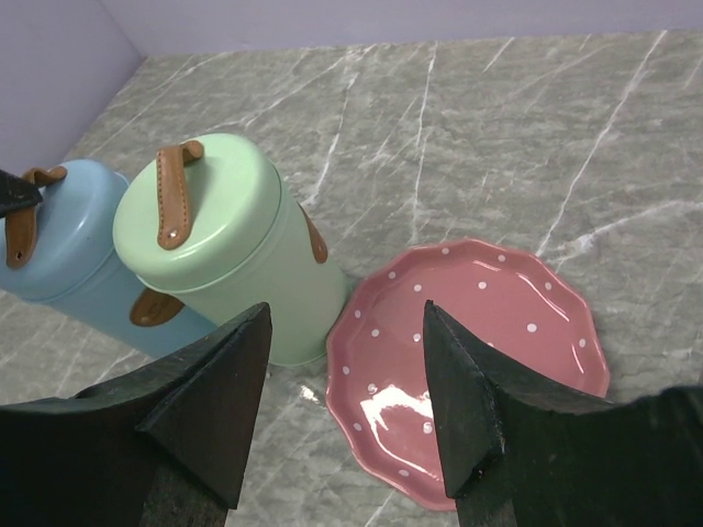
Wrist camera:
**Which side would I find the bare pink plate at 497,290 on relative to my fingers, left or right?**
Right

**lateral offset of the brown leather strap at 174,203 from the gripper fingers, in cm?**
Left: 10.0 cm

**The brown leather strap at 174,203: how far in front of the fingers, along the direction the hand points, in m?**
0.098 m

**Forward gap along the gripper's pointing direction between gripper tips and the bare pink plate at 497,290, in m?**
0.118 m

